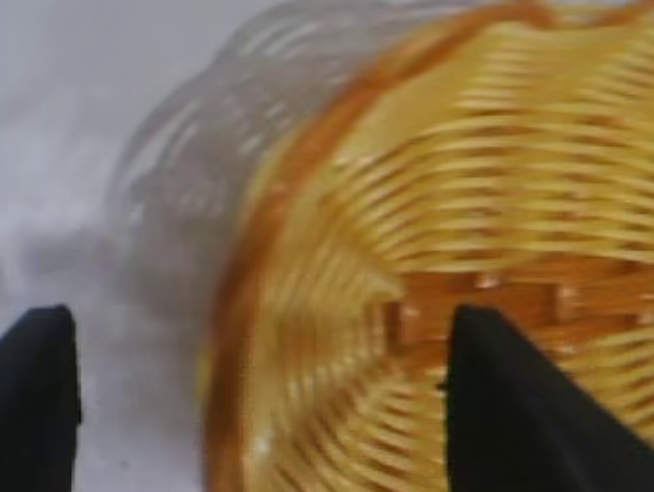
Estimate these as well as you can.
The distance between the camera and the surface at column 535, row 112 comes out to 18.6 centimetres.
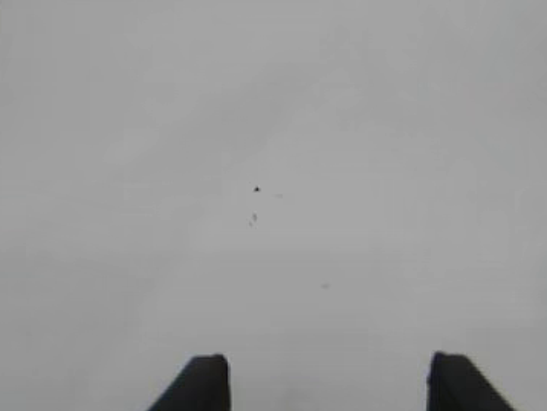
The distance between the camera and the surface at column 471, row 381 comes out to 10.8 centimetres.
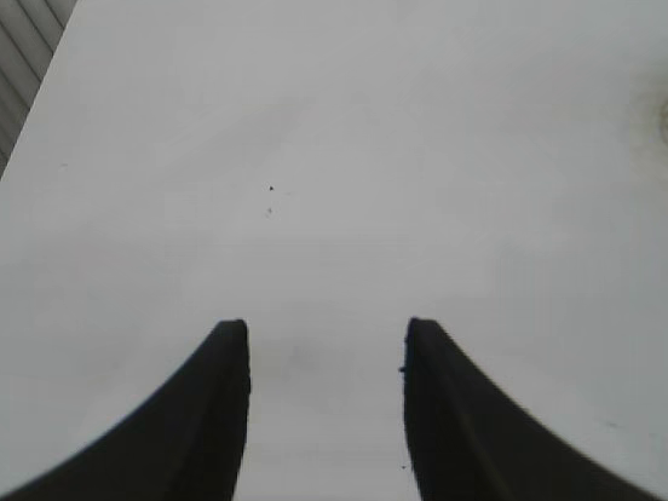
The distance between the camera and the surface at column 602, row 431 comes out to 34.4 centimetres.
